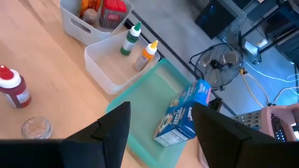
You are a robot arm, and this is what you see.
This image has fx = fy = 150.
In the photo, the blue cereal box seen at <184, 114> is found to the right of the gripper.
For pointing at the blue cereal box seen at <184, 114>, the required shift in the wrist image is down.
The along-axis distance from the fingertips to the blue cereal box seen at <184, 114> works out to 178 millimeters.
